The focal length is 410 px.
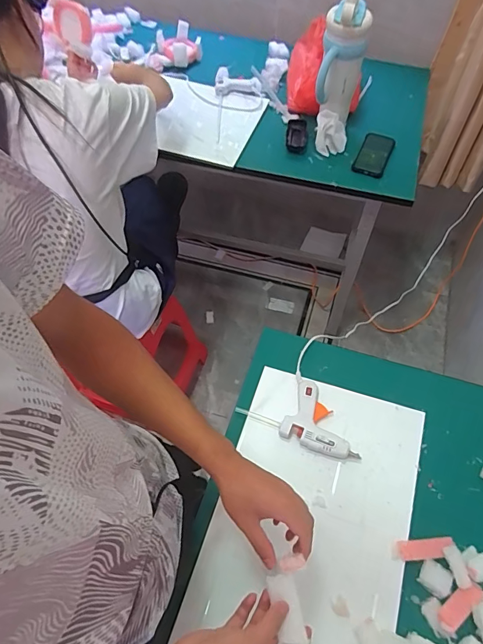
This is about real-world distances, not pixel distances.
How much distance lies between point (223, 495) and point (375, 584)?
299 millimetres

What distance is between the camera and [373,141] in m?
1.098

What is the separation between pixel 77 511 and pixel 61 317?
0.642ft

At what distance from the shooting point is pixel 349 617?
0.526 metres

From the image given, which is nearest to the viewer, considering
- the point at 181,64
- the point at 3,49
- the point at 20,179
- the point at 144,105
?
the point at 20,179

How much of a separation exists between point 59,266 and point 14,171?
0.073 metres

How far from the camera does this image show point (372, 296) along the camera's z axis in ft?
6.853

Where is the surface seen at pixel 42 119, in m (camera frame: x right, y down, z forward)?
(-0.321, -0.324, 0.733)

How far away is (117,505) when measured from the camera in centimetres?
34.2

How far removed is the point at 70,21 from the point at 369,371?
1145mm

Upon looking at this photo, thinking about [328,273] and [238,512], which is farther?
[328,273]

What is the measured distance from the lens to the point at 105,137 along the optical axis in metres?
0.801

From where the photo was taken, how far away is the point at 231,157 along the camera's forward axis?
109.7cm

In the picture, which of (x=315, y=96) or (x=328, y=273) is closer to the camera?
(x=315, y=96)

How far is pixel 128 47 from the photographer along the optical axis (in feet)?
4.403

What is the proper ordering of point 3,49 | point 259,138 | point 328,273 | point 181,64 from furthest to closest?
point 328,273
point 181,64
point 259,138
point 3,49

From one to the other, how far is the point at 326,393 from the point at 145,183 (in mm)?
867

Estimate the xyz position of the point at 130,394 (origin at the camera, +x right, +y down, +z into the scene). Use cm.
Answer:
(-11.5, 8.1, 43.7)

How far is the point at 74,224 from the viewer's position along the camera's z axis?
1.158ft

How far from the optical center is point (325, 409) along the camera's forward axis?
2.274 feet

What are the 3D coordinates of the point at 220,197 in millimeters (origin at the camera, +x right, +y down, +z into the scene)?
(-83, -586, 2071)

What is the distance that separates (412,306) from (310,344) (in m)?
1.128

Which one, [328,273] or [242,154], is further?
[328,273]
